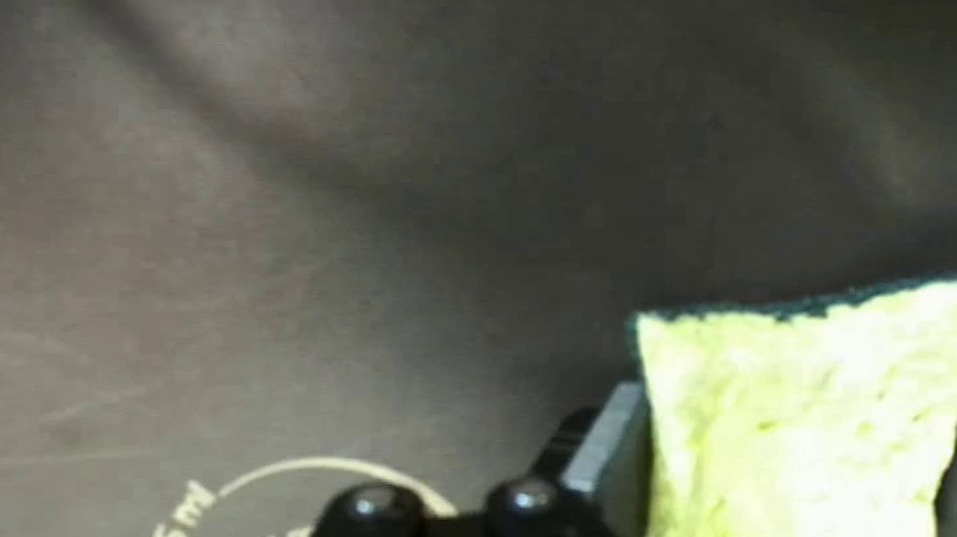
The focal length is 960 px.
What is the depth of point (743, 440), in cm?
14.7
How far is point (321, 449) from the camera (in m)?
0.162
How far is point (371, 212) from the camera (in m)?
0.148
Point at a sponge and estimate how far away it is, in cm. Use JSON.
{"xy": [805, 466], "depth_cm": 14.8}
